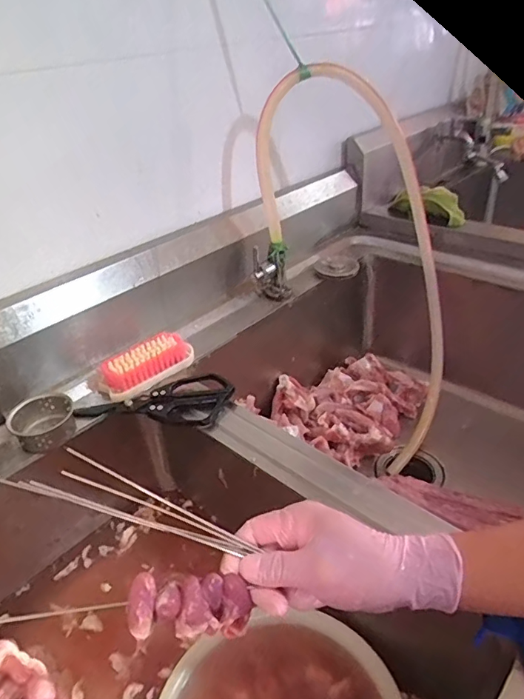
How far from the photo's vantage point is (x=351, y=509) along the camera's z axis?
0.481 meters

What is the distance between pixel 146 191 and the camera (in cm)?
74.4

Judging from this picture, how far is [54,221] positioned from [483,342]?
0.828 m

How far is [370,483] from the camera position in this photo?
1.636ft

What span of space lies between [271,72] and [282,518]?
2.155 feet

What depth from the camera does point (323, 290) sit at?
914mm

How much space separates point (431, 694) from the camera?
492 millimetres

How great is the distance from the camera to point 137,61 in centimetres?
66.9

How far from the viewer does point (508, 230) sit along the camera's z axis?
0.945 metres

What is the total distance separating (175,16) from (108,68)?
119 millimetres

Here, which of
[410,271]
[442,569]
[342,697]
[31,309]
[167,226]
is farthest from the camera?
[410,271]

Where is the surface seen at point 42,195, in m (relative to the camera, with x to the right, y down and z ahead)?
(-0.284, -0.200, 0.628)

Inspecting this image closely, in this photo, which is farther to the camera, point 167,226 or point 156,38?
point 167,226

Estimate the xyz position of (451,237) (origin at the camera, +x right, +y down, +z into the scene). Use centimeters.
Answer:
(38.2, -22.5, 97.6)

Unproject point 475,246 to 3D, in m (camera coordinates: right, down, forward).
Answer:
(0.412, -0.199, 0.937)

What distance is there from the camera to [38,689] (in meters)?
0.307

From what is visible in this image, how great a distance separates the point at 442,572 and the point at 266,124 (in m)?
0.637

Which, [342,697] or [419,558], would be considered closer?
[419,558]

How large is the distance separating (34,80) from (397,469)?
31.84 inches

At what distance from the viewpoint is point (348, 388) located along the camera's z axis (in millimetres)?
975

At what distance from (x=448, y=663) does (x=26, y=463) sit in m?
0.507

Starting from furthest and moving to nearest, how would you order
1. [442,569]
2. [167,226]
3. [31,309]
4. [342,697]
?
[167,226] → [31,309] → [342,697] → [442,569]

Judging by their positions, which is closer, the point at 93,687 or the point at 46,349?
the point at 93,687
